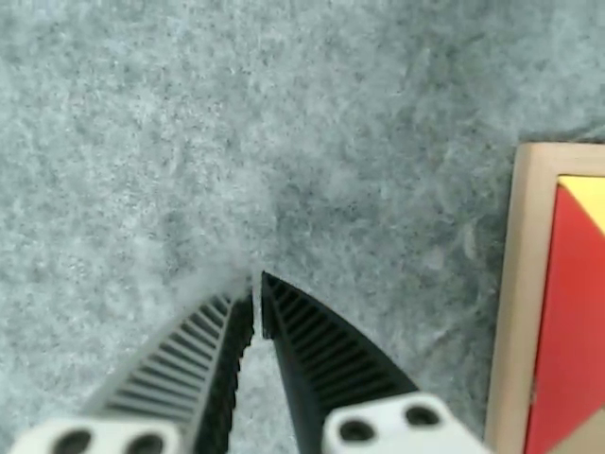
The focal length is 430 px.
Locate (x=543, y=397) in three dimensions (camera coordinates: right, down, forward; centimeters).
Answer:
(7.7, 5.4, 13.3)

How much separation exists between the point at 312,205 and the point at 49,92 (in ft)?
0.270

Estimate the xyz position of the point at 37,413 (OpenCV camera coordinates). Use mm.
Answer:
(-84, 63, 141)

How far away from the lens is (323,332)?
0.100 metres

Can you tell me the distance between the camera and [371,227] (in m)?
0.134

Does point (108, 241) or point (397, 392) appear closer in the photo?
point (397, 392)

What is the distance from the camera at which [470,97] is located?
129 mm

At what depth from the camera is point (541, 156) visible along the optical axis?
0.121m

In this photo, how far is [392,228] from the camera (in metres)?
0.135

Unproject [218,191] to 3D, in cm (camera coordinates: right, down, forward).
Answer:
(-2.2, -0.9, 12.9)

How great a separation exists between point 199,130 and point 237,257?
0.040 metres

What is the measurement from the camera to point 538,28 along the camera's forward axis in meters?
0.127

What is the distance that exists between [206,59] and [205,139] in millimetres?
22

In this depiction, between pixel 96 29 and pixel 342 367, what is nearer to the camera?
pixel 342 367

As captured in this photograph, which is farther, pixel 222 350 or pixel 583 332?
pixel 583 332

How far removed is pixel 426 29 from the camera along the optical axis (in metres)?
0.125

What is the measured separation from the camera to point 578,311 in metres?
0.128

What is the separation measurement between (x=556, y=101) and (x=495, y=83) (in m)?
0.019

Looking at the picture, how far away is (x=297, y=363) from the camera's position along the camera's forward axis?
0.304 feet

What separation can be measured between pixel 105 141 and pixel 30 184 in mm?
26

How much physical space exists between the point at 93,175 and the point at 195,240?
35mm
